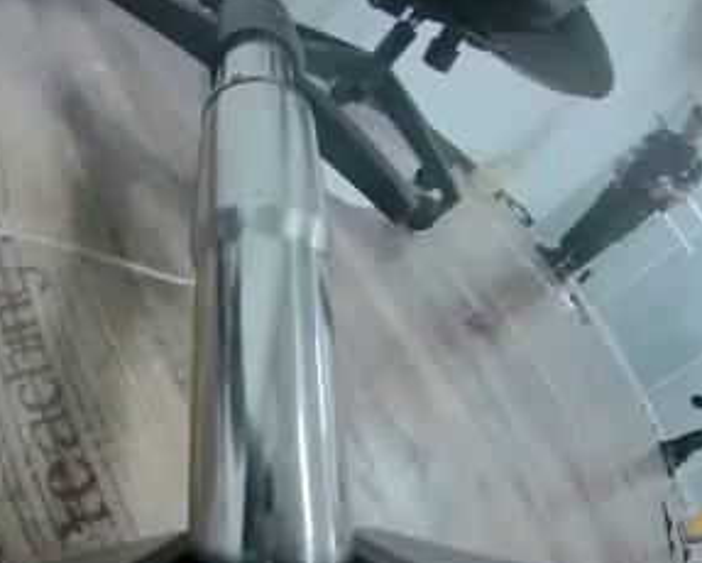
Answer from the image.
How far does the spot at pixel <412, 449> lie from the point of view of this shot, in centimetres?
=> That's 27.4cm.
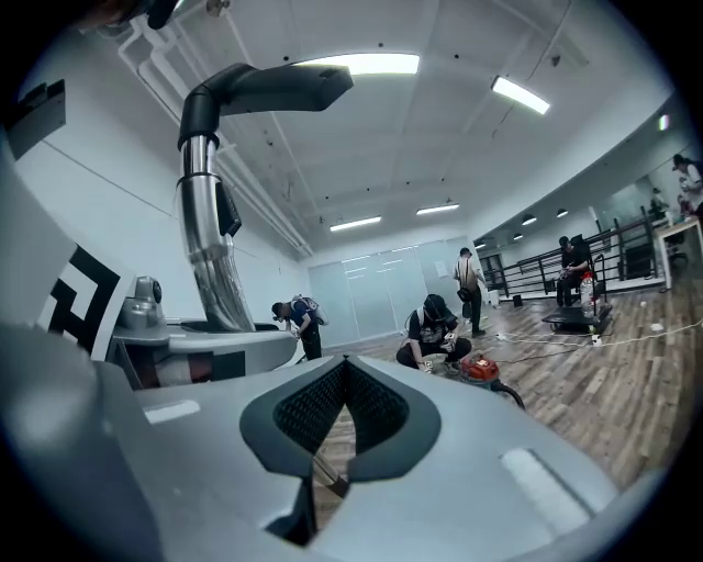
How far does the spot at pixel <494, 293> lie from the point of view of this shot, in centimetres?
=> That's 380.1cm.
